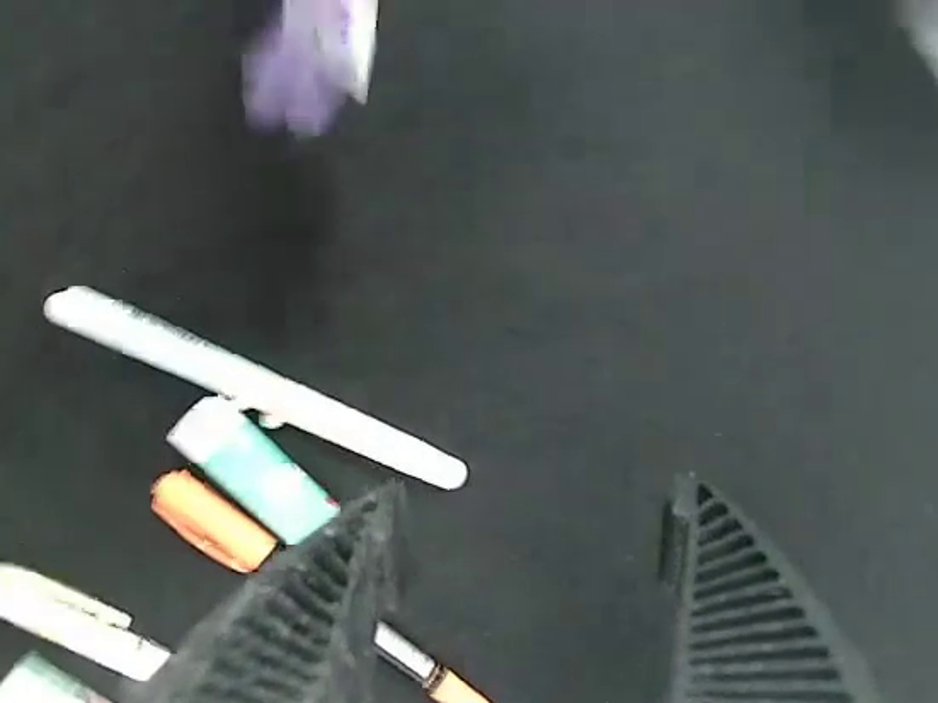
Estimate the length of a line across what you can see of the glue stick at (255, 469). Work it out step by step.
Actual size ≈ 2.2 cm
Endpoints: (230, 498), (276, 446)
Size in the image = √((276 - 230)² + (498 - 446)²) = 69 px
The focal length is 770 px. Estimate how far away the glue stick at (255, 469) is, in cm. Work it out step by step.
Distance = focal length · actual size / size in the image = 770 · 2.2 / 69 = 24.6 cm
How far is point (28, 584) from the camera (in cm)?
23.8
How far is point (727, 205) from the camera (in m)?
0.323
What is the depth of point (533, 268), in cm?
29.6
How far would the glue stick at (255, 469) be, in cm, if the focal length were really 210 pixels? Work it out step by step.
Distance = focal length · actual size / size in the image = 210 · 2.2 / 69 = 6.7 cm
